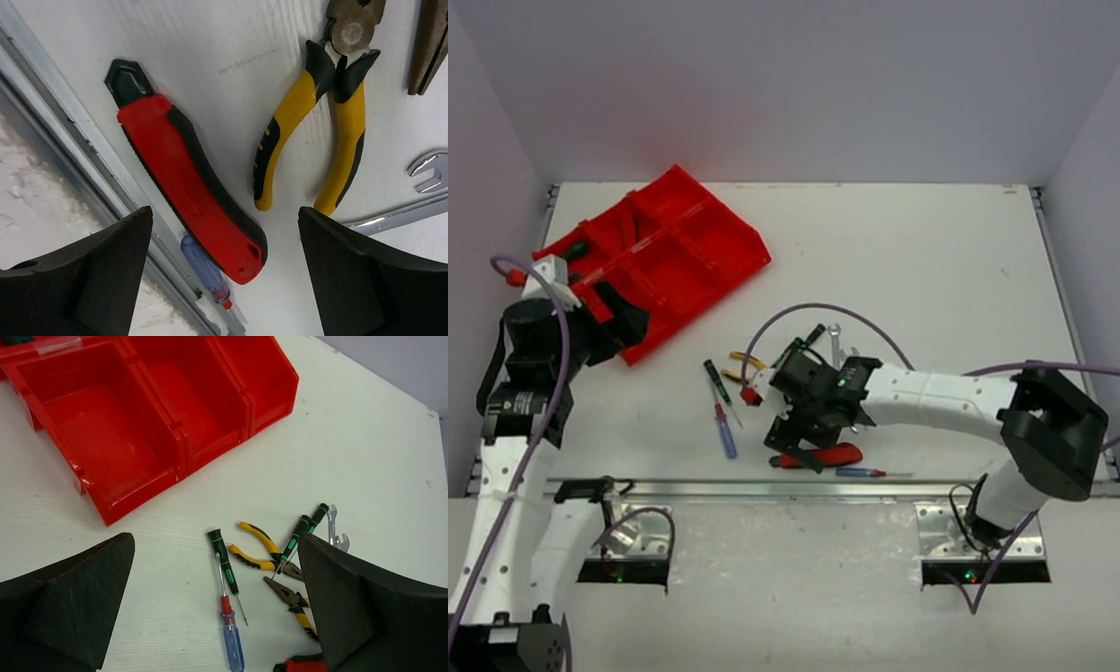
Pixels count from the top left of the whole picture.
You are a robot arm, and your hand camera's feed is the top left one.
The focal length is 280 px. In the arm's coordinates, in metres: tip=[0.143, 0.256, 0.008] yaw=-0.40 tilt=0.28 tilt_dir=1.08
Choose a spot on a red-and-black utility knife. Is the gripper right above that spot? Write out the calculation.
Red-and-black utility knife: at (189, 189)
Spot straight below the gripper: (223, 197)
Error right in the image ~ -0.019 m
Error up in the image ~ 0.009 m
Image right, in the arm's axes = (cos(yaw), sin(yaw)) = (cos(-0.40), sin(-0.40)) = (0.921, -0.389)
Image up, in the arm's axes = (-sin(yaw), cos(yaw)) = (0.389, 0.921)
Move = error right * image right + error up * image up = -0.019 * (0.921, -0.389) + 0.009 * (0.389, 0.921) = (-0.014, 0.016) m
Target = tip + move = (0.143, 0.256) + (-0.014, 0.016) = (0.129, 0.272) m
Distance to move = sqrt((-0.014)**2 + 0.016**2) = 0.021 m
Lined up (within 0.02 m)? 0.021 >= 0.02, so no
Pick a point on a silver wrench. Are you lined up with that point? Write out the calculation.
Silver wrench: at (420, 203)
Spot straight below the gripper: (223, 197)
Error right in the image ~ 0.133 m
Error up in the image ~ -0.019 m
Image right, in the arm's axes = (cos(yaw), sin(yaw)) = (cos(-0.40), sin(-0.40)) = (0.921, -0.389)
Image up, in the arm's axes = (-sin(yaw), cos(yaw)) = (0.389, 0.921)
Move = error right * image right + error up * image up = 0.133 * (0.921, -0.389) + (-0.019) * (0.389, 0.921) = (0.115, -0.069) m
Target = tip + move = (0.143, 0.256) + (0.115, -0.069) = (0.258, 0.187) m
Distance to move = sqrt(0.115**2 + (-0.069)**2) = 0.134 m
Lined up (within 0.02 m)? 0.134 >= 0.02, so no
